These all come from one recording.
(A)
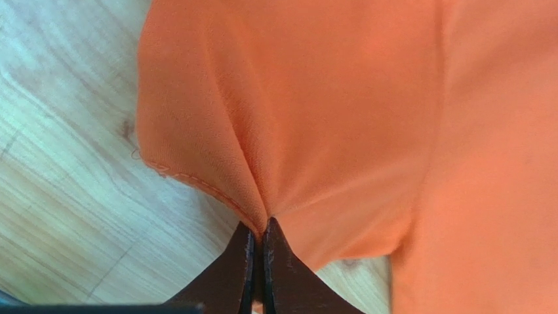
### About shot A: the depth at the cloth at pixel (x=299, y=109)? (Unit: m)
Maybe 0.176 meters.

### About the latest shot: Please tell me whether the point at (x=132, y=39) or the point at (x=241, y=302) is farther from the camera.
The point at (x=132, y=39) is the farther one.

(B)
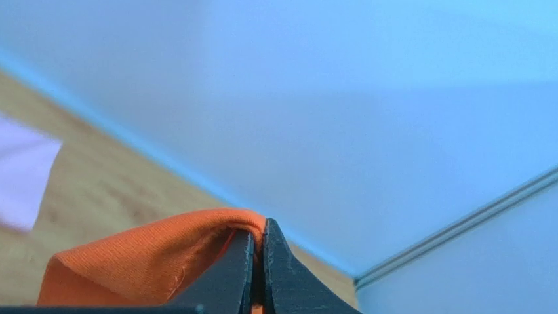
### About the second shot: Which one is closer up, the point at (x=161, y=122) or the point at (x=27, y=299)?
The point at (x=27, y=299) is closer.

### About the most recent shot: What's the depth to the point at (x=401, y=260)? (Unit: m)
The point at (x=401, y=260) sits about 1.202 meters away.

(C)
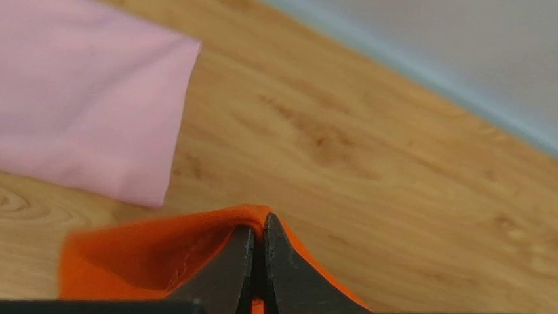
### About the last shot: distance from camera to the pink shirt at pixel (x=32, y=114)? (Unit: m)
Roughly 0.357 meters from the viewpoint.

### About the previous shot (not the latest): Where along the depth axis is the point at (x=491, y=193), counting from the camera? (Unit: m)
Close to 1.074 meters.

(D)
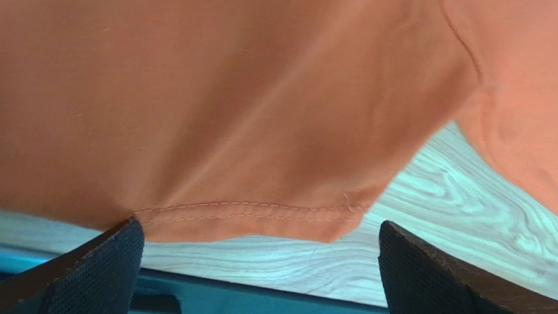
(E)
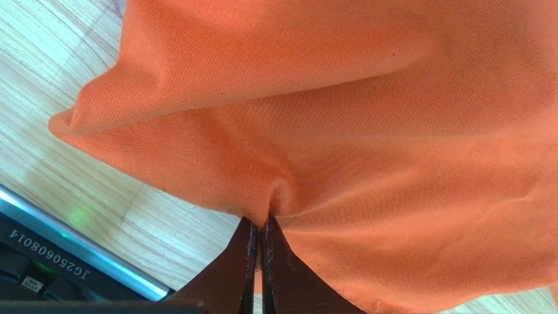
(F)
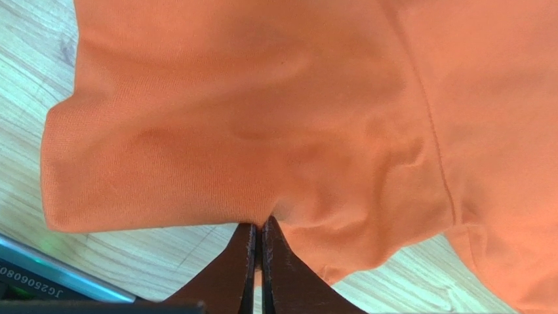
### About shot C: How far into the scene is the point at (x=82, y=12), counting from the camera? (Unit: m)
The camera is 0.408 meters from the point at (x=82, y=12).

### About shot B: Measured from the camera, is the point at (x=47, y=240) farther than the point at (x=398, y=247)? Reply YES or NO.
NO.

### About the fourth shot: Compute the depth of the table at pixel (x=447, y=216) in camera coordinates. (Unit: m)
0.220 meters.

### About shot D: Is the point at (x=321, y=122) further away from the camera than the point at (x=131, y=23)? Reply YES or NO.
YES.

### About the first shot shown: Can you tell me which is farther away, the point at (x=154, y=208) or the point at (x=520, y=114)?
The point at (x=520, y=114), by depth.

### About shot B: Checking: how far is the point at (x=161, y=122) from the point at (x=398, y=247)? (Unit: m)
Best guess: 0.732 meters.

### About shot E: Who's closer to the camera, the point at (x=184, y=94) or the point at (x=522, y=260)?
I'd say the point at (x=184, y=94).

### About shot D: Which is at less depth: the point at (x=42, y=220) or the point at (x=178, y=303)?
The point at (x=42, y=220), by the look of it.

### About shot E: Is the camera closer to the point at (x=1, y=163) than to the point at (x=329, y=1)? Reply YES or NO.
NO.

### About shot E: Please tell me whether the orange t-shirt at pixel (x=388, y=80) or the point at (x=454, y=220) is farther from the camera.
I'd go with the point at (x=454, y=220).

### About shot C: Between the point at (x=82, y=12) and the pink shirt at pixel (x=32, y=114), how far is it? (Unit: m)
Looks like 0.117 meters.

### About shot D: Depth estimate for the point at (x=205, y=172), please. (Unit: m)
Looks like 0.149 meters.

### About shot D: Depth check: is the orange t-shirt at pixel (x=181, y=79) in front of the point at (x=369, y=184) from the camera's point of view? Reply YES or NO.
YES.

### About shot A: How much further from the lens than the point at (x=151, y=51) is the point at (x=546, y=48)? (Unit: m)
0.062 meters farther.

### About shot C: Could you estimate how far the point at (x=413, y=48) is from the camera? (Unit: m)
I'd estimate 0.586 meters.

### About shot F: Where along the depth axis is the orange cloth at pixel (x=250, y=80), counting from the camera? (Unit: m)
About 0.155 meters.

